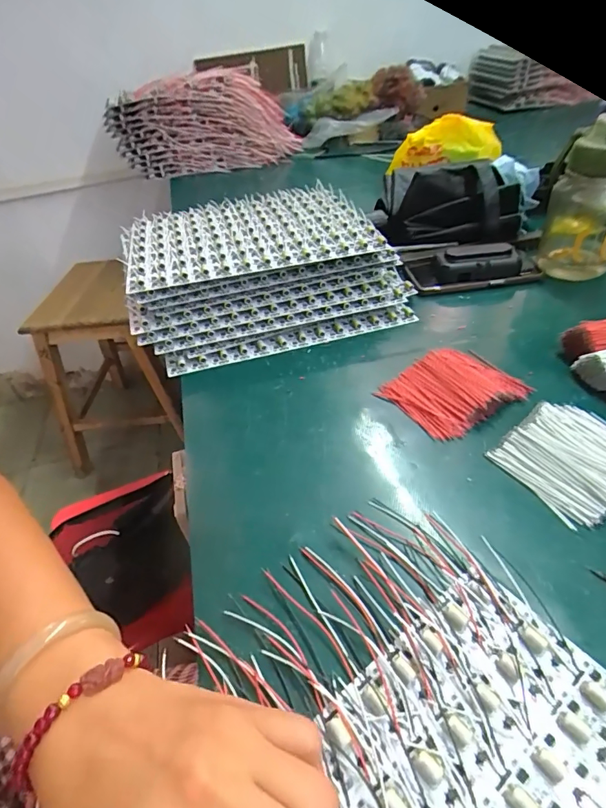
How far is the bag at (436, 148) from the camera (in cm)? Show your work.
Endpoints: (390, 162), (502, 147)
True span ~ 20.0 cm
Apparent span = sqrt((502 - 390)**2 + (162 - 147)**2) = 113 px
Focal length ~ 450 px
Depth = focal length * true span / apparent span = 450 * 20.0 / 113 = 79.6 cm
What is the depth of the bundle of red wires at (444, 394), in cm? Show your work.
Endpoints: (374, 393), (532, 390)
True span ~ 14.6 cm
Apparent span = sqrt((532 - 374)**2 + (393 - 390)**2) = 158 px
Depth = focal length * true span / apparent span = 450 * 14.6 / 158 = 41.6 cm
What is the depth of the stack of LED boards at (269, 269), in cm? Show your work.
Endpoints: (126, 305), (393, 246)
True span ~ 35.6 cm
Apparent span = sqrt((393 - 126)**2 + (305 - 246)**2) = 273 px
Depth = focal length * true span / apparent span = 450 * 35.6 / 273 = 58.7 cm
